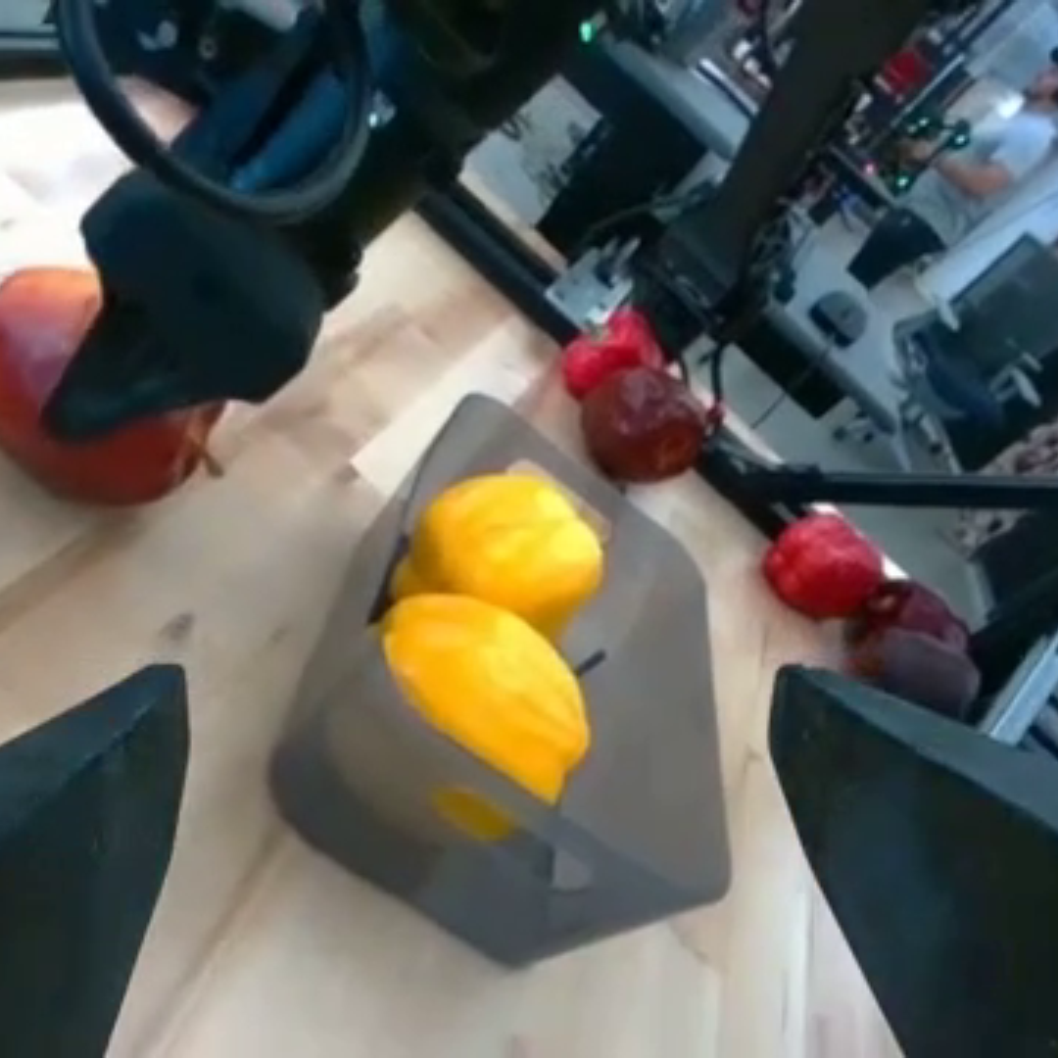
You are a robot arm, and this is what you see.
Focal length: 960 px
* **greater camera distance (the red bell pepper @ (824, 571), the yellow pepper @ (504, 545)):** the red bell pepper
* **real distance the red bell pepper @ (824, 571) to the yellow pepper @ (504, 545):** 397 millimetres
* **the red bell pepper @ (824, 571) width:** 77 millimetres
